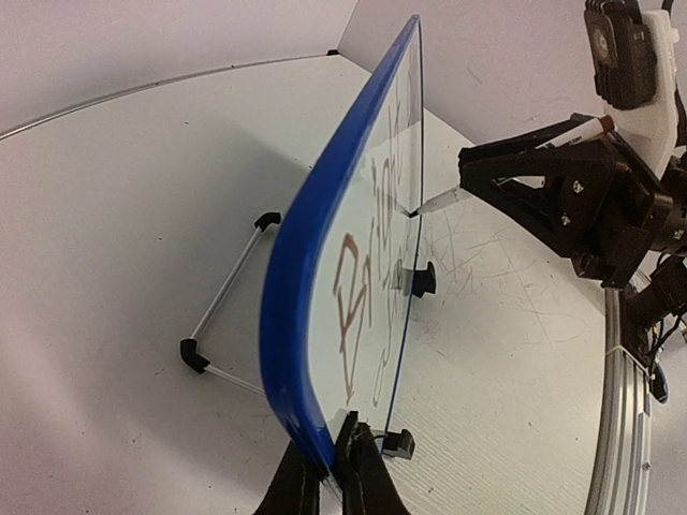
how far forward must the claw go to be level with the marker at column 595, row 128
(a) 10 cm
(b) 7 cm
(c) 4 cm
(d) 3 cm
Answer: (a) 10 cm
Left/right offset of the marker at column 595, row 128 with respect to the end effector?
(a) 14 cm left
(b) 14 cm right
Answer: (b) 14 cm right
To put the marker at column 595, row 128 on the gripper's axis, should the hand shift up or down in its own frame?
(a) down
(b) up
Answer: (b) up
